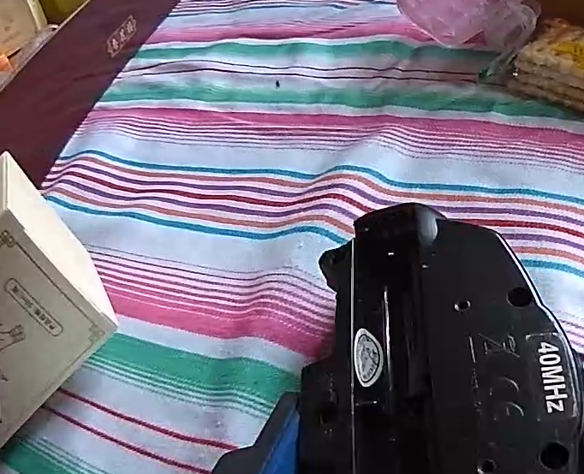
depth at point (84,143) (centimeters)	25.3
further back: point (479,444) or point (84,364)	point (84,364)
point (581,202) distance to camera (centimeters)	14.9
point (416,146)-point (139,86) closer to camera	point (416,146)
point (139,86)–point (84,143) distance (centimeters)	4.8
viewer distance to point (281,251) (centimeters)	16.5
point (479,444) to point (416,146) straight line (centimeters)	12.6
